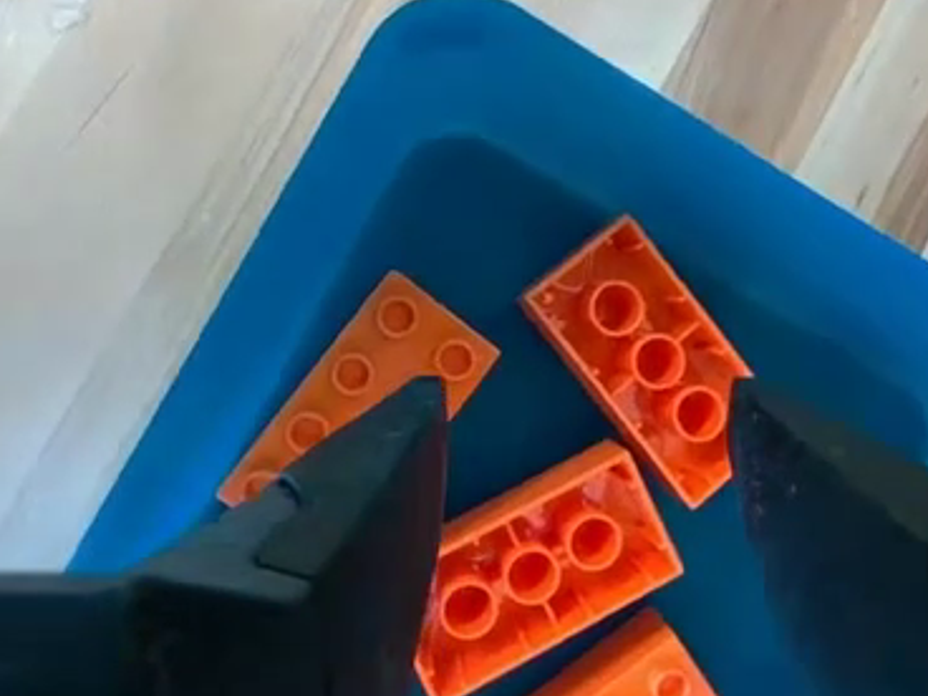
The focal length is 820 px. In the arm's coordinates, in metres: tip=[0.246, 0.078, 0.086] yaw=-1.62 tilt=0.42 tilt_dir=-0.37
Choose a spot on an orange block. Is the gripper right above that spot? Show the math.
Orange block: pixel (558, 551)
Where the gripper would land: (515, 372)
Gap right in the picture ≈ 0.009 m
Gap up in the picture ≈ -0.043 m
Picture right, in the arm's axes = (cos(yaw), sin(yaw)) = (cos(-1.62), sin(-1.62)) = (-0.049, -0.999)
Picture up, in the arm's axes = (-sin(yaw), cos(yaw)) = (0.999, -0.049)
Move = gap right × picture right + gap up × picture up = 0.009 × (-0.049, -0.999) + (-0.043) × (0.999, -0.049) = (-0.043, -0.007) m
Target = tip + move = (0.246, 0.078) + (-0.043, -0.007) = (0.203, 0.071) m
Distance to move = √((-0.043)² + (-0.007)²) = 0.044 m
Lined up (within 0.02 m)? 0.044 ≥ 0.02, so no
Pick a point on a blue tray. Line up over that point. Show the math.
Blue tray: pixel (490, 145)
Where the gripper would land: (515, 372)
Gap right in the picture ≈ -0.007 m
Gap up in the picture ≈ 0.057 m
Picture right, in the arm's axes = (cos(yaw), sin(yaw)) = (cos(-1.62), sin(-1.62)) = (-0.049, -0.999)
Picture up, in the arm's axes = (-sin(yaw), cos(yaw)) = (0.999, -0.049)
Move = gap right × picture right + gap up × picture up = -0.007 × (-0.049, -0.999) + 0.057 × (0.999, -0.049) = (0.057, 0.004) m
Target = tip + move = (0.246, 0.078) + (0.057, 0.004) = (0.303, 0.082) m
Distance to move = √(0.057² + 0.004²) = 0.057 m
Lined up to begin with (within 0.02 m)? 0.057 ≥ 0.02, so no
